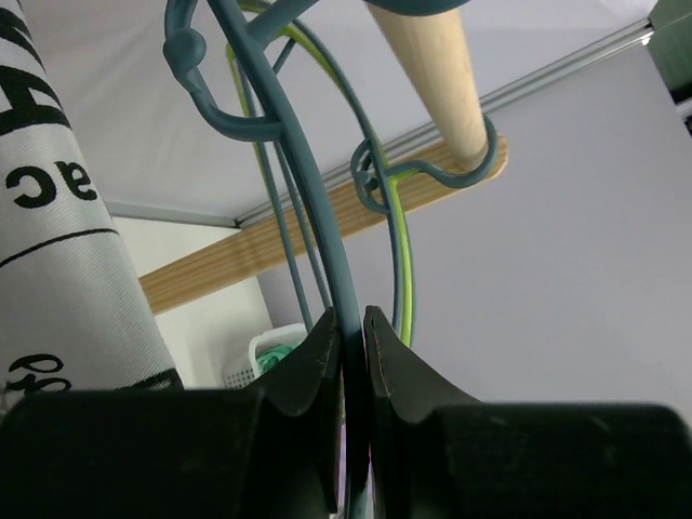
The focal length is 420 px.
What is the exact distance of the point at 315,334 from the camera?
11.5cm

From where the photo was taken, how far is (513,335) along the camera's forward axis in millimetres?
877

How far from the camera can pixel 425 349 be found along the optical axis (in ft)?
3.091

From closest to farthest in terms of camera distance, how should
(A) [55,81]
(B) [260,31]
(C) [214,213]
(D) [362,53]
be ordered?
1. (B) [260,31]
2. (A) [55,81]
3. (D) [362,53]
4. (C) [214,213]

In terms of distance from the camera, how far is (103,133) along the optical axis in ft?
1.762

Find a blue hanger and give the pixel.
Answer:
[305, 162]

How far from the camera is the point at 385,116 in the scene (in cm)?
79.5

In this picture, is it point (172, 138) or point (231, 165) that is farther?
point (231, 165)

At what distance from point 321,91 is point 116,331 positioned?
56.6 cm

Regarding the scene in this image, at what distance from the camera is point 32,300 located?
12.6cm

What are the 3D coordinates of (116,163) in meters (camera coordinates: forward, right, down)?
(0.617, -0.347, -0.142)

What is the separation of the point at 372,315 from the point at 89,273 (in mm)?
91

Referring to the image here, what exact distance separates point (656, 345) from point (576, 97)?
19.65 inches

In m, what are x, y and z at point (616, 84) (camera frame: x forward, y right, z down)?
(0.797, 0.507, -0.335)

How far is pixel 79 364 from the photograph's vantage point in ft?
0.421

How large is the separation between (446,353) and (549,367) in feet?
0.688

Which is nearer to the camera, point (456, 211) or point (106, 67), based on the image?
point (106, 67)

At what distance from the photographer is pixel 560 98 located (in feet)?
2.725
